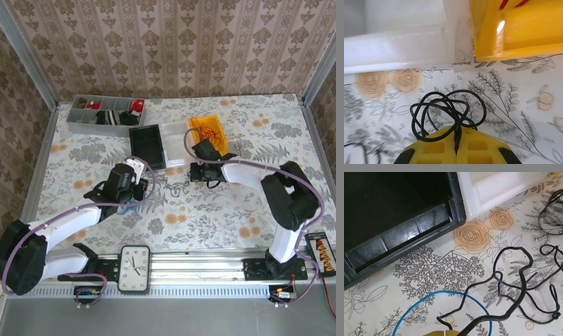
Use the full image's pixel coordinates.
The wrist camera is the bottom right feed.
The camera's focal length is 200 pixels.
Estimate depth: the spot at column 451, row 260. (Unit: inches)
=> The camera is 8 in from the spot at column 451, row 260.
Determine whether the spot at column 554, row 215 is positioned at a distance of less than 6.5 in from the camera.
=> No
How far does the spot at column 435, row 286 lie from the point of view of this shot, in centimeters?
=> The depth is 19 cm.
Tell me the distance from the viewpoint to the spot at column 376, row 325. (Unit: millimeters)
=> The camera is 163 mm from the spot at column 376, row 325.
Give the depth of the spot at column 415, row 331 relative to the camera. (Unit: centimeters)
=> 17 cm.
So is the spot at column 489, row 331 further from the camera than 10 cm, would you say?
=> Yes
